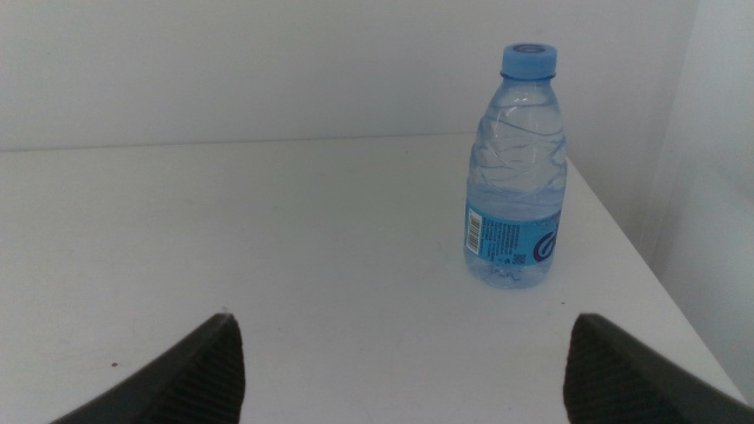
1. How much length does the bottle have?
Around 16.9 cm
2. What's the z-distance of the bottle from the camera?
Around 34.0 cm
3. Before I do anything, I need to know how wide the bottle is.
Around 6.2 cm
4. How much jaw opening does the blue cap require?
Around 3.0 cm
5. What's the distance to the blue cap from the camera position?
Around 30.7 cm
